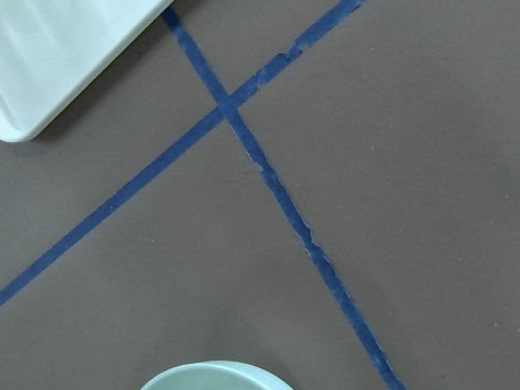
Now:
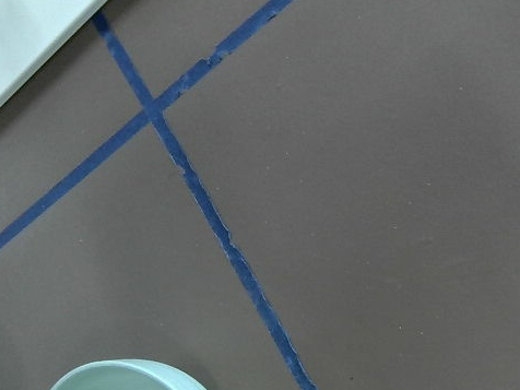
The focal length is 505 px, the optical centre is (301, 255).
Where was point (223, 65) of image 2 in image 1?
[303, 58]
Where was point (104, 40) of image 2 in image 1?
[175, 36]
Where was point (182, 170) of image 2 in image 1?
[260, 168]
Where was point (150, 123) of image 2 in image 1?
[225, 120]
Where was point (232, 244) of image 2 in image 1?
[314, 242]
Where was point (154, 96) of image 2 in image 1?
[229, 92]
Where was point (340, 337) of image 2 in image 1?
[431, 334]
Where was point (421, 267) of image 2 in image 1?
[518, 262]
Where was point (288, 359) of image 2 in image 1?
[375, 358]
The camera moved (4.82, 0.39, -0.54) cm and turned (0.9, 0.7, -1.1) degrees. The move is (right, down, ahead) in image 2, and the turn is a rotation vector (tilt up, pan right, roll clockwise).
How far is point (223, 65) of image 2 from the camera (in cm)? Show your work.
In image 1: (303, 58)
Lens distortion: small
Without the rotation = (303, 58) rotated by (-0.9, -0.7, 1.1) degrees = (301, 67)
Disparity in x = 301 - 223 = 78 px
Pixels from centre = 301 - 301 = 0 px
Depth = (focal length * move right - pixels from centre * move ahead) / disparity = (505 * 4.82 - 0 * (-0.54)) / 78 = (2434.1 - 0) / 78 = 2434.1 / 78 = 31.2 cm
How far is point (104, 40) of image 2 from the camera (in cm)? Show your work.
In image 1: (175, 36)
Lens distortion: small
Without the rotation = (175, 36) rotated by (-0.9, -0.7, 1.1) degrees = (173, 42)
Disparity in x = 173 - 104 = 69 px
Pixels from centre = 173 - 301 = -128 px
Depth = (focal length * move right - pixels from centre * move ahead) / disparity = (505 * 4.82 - (-128) * (-0.54)) / 69 = (2434.1 - 69.12) / 69 = 2364.98 / 69 = 34.3 cm
